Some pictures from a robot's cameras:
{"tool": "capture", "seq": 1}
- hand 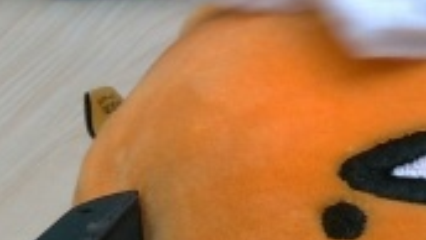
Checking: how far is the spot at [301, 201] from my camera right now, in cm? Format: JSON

{"answer_cm": 7.5}

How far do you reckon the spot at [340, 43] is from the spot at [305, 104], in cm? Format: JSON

{"answer_cm": 1.8}

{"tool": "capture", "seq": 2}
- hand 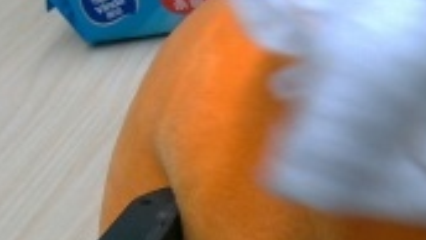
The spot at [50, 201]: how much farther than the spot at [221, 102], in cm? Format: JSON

{"answer_cm": 18.5}

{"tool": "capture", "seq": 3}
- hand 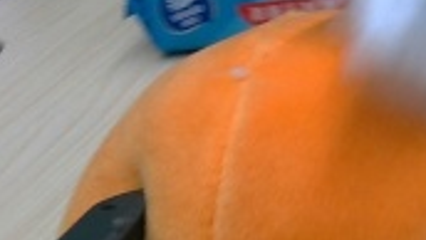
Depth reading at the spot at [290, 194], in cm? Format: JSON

{"answer_cm": 7.7}

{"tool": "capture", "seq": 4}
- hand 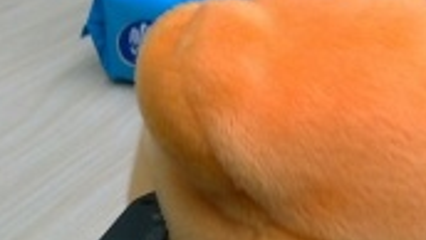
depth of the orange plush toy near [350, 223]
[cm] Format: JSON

{"answer_cm": 6.4}

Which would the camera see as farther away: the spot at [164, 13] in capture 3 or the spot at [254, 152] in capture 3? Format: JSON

{"answer": "spot at [164, 13] in capture 3"}

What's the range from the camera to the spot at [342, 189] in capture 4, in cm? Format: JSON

{"answer_cm": 6.4}

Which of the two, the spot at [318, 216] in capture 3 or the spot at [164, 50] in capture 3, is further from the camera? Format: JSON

{"answer": "spot at [164, 50] in capture 3"}

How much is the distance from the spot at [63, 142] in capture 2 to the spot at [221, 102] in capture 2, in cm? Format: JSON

{"answer_cm": 23.2}

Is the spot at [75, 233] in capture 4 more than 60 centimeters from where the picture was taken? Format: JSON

{"answer": false}

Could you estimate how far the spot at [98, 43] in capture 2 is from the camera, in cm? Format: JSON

{"answer_cm": 36.1}

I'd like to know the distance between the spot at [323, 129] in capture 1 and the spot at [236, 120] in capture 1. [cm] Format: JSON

{"answer_cm": 1.4}

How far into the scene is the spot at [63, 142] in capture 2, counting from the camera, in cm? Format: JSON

{"answer_cm": 30.2}

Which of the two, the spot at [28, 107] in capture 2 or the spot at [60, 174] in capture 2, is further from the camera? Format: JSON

{"answer": "spot at [28, 107] in capture 2"}

